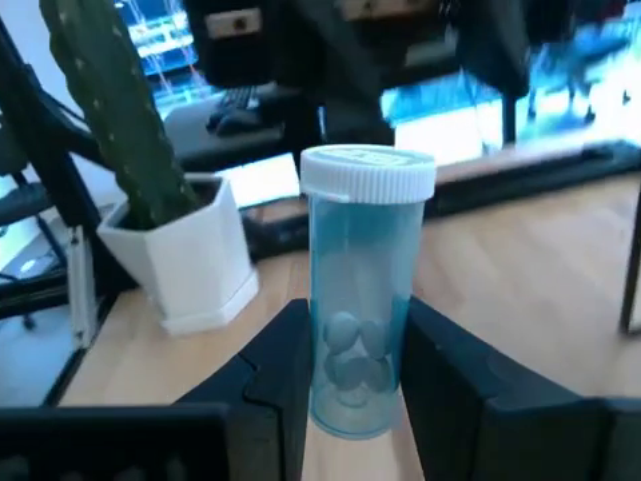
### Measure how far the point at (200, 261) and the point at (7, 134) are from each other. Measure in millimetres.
2421mm

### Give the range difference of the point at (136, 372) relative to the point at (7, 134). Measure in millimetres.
Just about -1785mm.

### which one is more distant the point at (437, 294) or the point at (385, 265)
Probably the point at (437, 294).

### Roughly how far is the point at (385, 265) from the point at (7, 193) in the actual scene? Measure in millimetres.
Just about 2997mm.

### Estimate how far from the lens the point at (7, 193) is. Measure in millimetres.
I'd say 2449mm.

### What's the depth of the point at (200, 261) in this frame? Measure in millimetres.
Approximately 435mm.

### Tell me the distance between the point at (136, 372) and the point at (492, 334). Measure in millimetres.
I'd say 350mm.

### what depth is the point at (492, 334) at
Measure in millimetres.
About 383mm from the camera.

